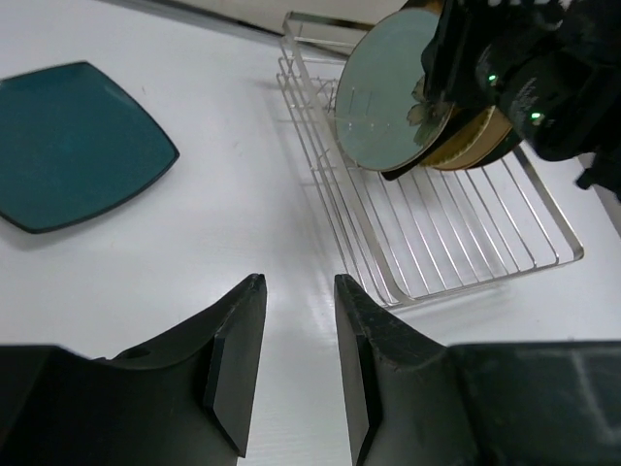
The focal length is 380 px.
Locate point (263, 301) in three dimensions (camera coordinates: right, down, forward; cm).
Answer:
(-1.9, 2.4, 14.5)

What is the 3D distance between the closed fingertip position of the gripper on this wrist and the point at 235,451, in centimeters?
6.7

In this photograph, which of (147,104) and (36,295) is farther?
(147,104)

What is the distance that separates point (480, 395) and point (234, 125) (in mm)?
513

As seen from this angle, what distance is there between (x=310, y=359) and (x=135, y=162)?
0.280 metres

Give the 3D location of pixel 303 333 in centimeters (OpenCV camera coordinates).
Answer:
(-1.1, 10.2, 40.8)

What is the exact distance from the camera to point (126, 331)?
345 mm

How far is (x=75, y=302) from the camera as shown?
34.0cm

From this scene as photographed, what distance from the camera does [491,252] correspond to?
577 millimetres

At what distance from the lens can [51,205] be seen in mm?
354

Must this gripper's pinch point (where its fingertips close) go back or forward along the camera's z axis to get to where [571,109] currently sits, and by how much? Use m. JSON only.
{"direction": "forward", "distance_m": 0.078}

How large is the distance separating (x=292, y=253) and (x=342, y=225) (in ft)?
0.270

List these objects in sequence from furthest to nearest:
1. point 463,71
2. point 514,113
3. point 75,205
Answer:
point 75,205, point 463,71, point 514,113

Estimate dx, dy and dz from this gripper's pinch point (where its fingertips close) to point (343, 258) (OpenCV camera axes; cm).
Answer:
(4.4, 0.9, 32.0)

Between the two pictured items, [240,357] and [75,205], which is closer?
[240,357]

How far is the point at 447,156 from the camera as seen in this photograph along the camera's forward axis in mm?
505

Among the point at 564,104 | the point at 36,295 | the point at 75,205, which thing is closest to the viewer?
the point at 564,104

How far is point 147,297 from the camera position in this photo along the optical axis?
0.365m

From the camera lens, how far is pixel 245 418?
0.111m

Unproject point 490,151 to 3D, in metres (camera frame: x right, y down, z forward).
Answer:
(0.229, -0.112, 0.487)

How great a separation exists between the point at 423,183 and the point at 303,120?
0.699 feet

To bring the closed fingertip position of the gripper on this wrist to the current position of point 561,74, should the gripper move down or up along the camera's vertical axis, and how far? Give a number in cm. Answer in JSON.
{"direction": "up", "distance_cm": 11.7}

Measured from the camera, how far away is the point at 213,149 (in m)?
0.473

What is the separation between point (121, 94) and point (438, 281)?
45.7 centimetres

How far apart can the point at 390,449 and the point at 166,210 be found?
1.302ft

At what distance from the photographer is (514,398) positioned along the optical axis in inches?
1.22

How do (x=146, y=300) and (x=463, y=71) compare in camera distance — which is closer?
(x=463, y=71)
